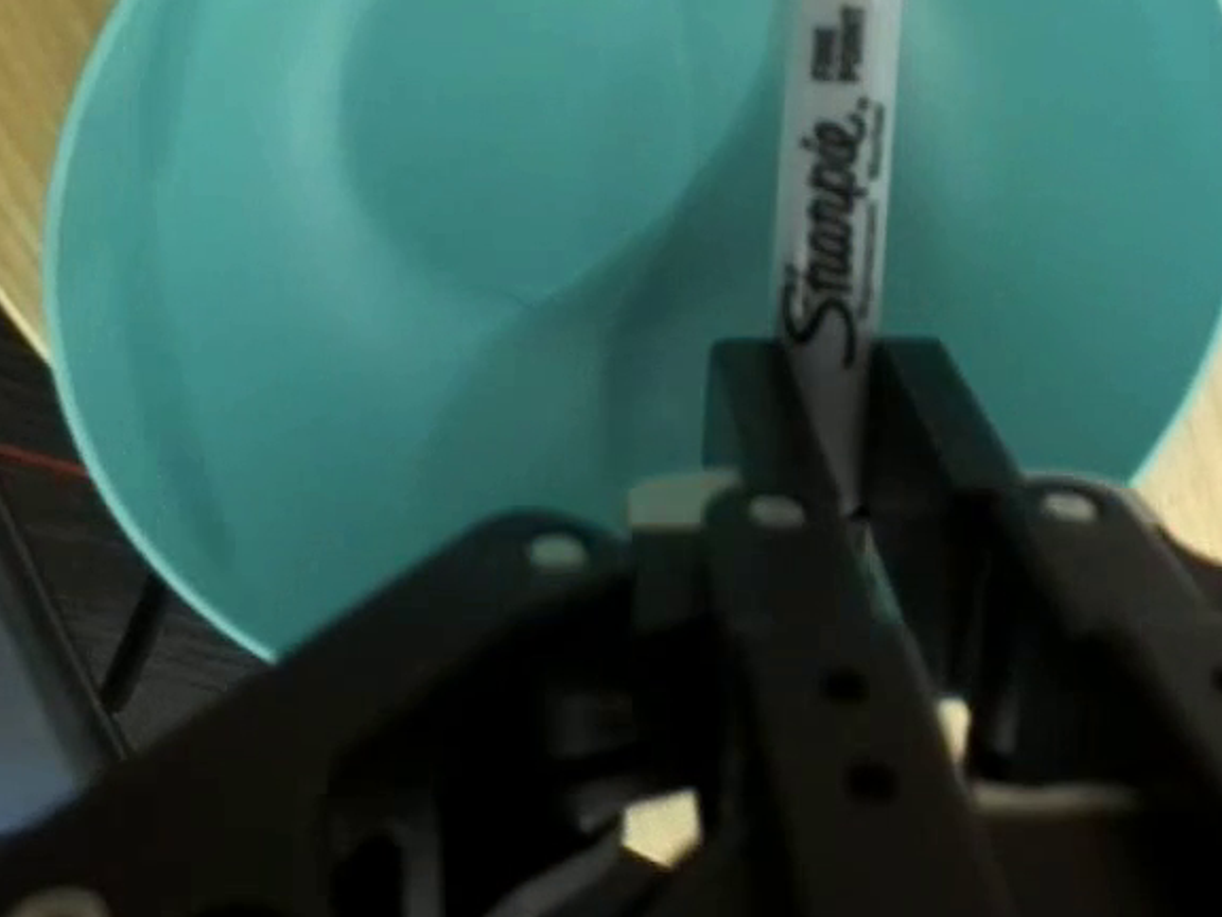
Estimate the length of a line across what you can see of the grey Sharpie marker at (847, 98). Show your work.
Actual span: about 1.0 cm
Opposite edges: (786, 94), (892, 102)
Span in the image = sqrt((892 - 786)^2 + (102 - 94)^2) = 106 px
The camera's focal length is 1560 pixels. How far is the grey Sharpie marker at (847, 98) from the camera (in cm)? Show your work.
Depth = focal length * actual span / span in the image = 1560 * 1.0 / 106 = 14.7 cm
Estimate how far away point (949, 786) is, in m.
0.088
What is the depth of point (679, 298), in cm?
28.7
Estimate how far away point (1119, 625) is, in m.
0.104
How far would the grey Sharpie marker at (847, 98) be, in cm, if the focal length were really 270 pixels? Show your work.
Depth = focal length * actual span / span in the image = 270 * 1.0 / 106 = 2.5 cm
